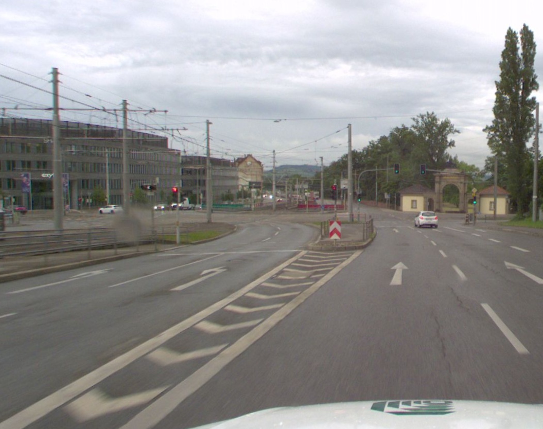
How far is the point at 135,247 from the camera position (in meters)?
26.2

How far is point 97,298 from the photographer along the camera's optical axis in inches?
429

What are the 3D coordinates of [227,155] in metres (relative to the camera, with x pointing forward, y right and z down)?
(55.15, -3.88, -6.05)

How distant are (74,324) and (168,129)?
30.2m

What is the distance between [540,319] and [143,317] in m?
5.97

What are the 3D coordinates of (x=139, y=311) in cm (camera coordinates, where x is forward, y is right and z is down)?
(907, -199, 157)

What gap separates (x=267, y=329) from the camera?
273 inches

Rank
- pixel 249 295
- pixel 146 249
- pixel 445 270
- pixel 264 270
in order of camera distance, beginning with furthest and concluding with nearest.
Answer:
pixel 146 249, pixel 264 270, pixel 445 270, pixel 249 295

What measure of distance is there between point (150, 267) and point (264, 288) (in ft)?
21.9

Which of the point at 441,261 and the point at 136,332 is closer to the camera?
the point at 136,332

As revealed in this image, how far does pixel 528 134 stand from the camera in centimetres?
4899

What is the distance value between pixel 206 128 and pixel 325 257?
3971cm

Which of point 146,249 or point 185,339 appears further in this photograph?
point 146,249

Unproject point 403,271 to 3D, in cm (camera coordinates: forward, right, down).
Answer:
(1246, 343, 147)

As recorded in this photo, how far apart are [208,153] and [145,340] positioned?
4928 cm

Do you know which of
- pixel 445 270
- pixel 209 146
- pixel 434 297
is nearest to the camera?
pixel 434 297

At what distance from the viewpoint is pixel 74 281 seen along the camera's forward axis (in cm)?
1391

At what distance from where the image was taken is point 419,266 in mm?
13617

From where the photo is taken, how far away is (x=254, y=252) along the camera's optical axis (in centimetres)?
2139

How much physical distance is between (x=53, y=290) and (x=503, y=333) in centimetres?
995

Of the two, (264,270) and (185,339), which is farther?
(264,270)

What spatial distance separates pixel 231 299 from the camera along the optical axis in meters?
9.80

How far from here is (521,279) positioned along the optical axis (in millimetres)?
10330
